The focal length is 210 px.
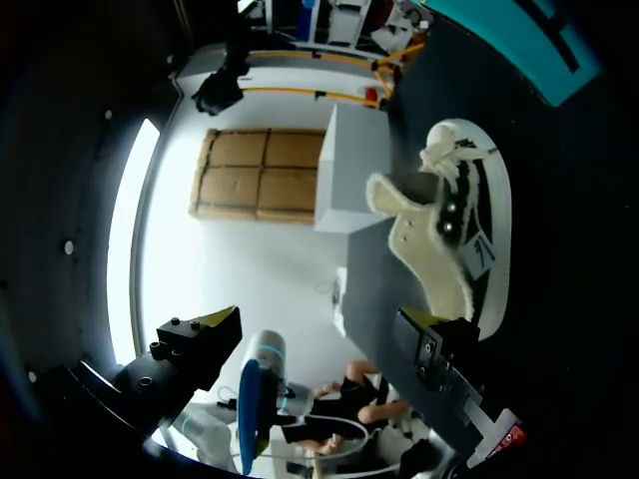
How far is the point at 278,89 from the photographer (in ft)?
4.044

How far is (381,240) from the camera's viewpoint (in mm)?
496

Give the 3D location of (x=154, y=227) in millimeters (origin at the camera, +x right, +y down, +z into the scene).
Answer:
(-1498, -89, 1491)

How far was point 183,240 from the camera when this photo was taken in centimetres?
152.1

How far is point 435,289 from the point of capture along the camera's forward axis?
204 mm

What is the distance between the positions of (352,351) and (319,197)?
4.650ft

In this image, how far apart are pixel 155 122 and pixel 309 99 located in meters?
1.512

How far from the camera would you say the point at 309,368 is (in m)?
1.540

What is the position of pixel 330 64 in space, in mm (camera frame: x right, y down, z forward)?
(116, -1747, 1615)

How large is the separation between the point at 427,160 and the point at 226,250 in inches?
64.36

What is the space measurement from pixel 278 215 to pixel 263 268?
0.431 meters

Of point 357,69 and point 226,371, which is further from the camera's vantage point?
point 357,69

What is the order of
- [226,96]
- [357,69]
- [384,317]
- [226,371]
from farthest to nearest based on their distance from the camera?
[357,69], [226,371], [226,96], [384,317]

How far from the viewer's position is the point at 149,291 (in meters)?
1.407

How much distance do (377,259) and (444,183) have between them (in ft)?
1.235

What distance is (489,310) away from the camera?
0.459 ft

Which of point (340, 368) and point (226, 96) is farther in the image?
point (340, 368)

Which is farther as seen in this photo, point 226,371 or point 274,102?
point 274,102

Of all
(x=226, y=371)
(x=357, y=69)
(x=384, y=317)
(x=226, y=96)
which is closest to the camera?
(x=384, y=317)

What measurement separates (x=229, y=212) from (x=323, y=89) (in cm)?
160.6

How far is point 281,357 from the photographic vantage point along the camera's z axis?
0.443 meters

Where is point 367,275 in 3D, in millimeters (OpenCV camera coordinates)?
(135, 109, 573)

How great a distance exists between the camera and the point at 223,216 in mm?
1524
